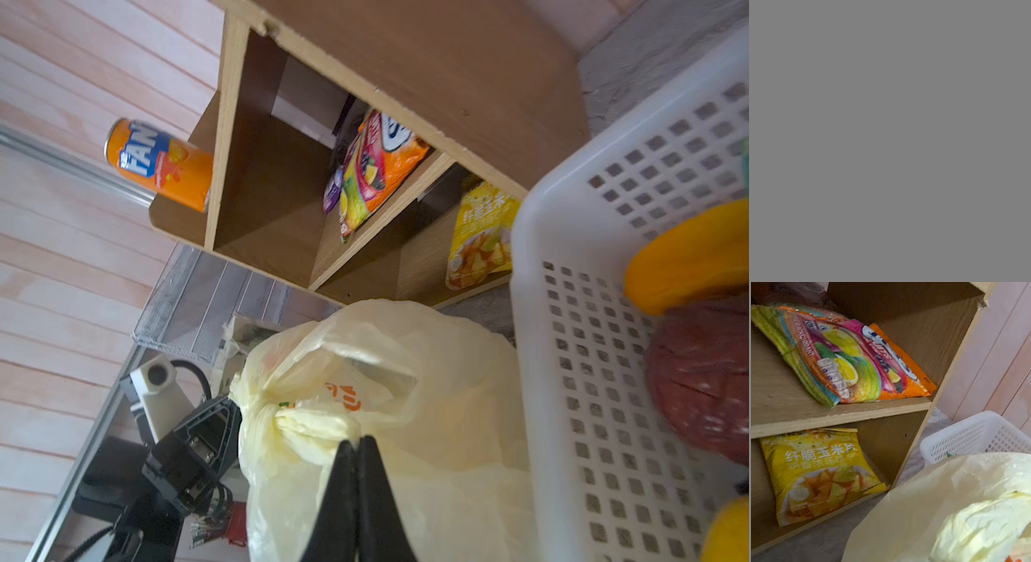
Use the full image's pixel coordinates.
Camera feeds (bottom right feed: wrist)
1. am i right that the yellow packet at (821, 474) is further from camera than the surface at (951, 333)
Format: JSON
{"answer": true}
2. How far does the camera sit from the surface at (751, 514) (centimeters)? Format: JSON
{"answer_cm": 32.6}
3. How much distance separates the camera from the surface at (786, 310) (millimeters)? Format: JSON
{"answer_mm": 304}
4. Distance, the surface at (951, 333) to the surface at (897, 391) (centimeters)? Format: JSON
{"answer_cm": 9.7}
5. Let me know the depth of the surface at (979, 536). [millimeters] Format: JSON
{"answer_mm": 87}
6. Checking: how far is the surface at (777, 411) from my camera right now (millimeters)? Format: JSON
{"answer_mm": 228}
